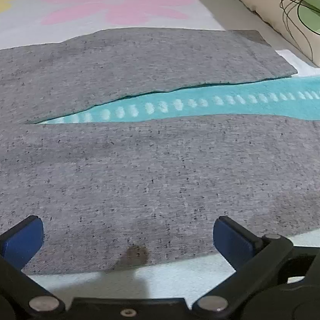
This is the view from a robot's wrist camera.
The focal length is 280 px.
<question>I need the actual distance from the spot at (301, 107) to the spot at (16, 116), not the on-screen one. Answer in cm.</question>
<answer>35.4 centimeters</answer>
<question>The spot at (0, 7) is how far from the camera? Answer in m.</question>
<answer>0.423 meters</answer>
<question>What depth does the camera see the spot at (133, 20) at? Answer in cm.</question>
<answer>42.3 centimeters</answer>
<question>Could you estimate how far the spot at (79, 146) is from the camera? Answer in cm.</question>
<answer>26.7 centimeters</answer>
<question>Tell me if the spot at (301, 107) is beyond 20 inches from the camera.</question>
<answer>No</answer>
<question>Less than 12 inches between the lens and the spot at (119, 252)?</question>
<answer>Yes</answer>
